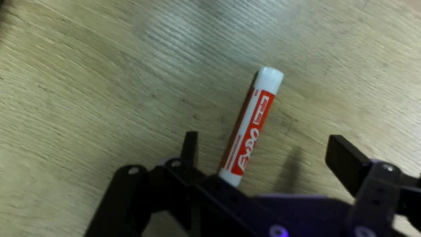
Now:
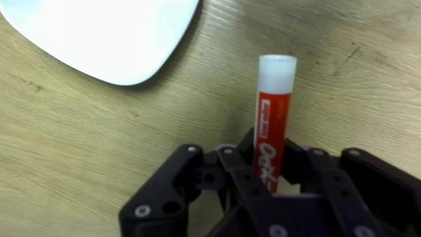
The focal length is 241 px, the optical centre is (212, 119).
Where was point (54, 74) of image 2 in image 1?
out of view
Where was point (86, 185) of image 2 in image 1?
out of view
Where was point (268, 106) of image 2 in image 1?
moved
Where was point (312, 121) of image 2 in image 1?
hidden
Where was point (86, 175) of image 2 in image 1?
out of view
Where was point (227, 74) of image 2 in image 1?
[45, 114]
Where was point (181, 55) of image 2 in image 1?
out of view
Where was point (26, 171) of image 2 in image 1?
out of view
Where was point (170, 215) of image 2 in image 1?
on the gripper
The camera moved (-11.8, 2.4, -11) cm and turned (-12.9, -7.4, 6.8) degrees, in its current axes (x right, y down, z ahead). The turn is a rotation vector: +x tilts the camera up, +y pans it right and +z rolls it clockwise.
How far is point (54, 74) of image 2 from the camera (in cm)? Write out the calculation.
Match in image 1: out of view, so can't triangulate
Estimated depth ~ 29.9 cm
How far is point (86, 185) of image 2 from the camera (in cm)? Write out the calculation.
Match in image 1: out of view, so can't triangulate
Estimated depth ~ 33.7 cm
